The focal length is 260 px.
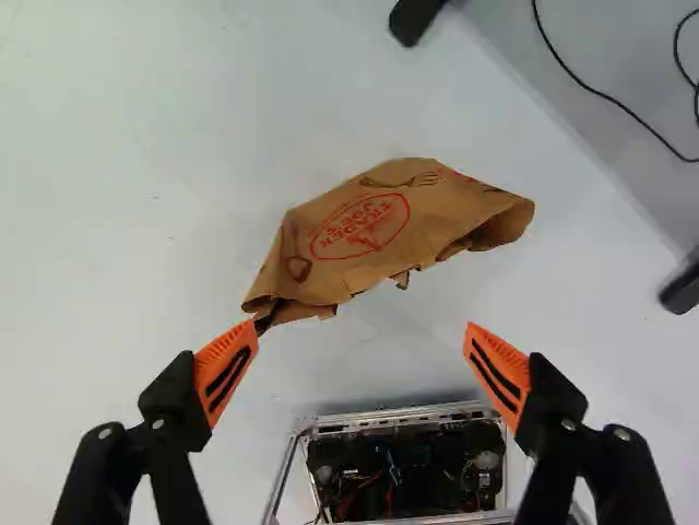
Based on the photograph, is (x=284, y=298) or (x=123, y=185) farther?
(x=123, y=185)

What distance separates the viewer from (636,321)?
629 millimetres

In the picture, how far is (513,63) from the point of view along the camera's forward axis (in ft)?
1.651

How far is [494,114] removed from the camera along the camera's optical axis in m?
0.526

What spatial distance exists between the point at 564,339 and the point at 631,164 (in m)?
0.417

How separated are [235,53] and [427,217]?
0.521 m

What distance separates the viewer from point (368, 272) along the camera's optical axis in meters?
0.328

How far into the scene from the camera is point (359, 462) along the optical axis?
622mm

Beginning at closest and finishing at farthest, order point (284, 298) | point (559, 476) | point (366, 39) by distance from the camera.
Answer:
1. point (559, 476)
2. point (284, 298)
3. point (366, 39)

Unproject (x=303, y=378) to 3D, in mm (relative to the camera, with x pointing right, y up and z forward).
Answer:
(-148, -284, 700)

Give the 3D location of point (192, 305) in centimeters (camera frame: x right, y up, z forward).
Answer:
(-41.7, -8.2, 65.6)

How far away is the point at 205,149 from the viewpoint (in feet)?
1.834

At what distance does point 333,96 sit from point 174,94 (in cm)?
33.3

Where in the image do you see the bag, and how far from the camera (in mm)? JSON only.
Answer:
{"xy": [382, 224], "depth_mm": 396}

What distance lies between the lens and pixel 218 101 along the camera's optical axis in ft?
1.751

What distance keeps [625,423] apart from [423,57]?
1070mm

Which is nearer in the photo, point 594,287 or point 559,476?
point 559,476

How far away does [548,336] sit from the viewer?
2.119 ft
